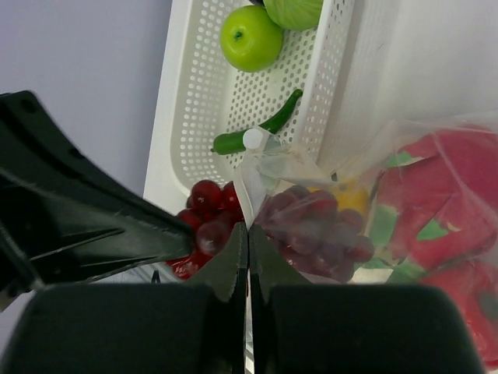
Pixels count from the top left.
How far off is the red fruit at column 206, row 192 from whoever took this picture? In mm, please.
Close to 190 millimeters.
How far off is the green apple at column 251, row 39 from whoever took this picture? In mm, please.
Close to 372 millimeters.
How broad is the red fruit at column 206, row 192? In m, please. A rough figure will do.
My estimate is 0.02 meters.
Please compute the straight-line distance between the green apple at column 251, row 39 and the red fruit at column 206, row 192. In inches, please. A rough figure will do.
Estimated: 10 inches.
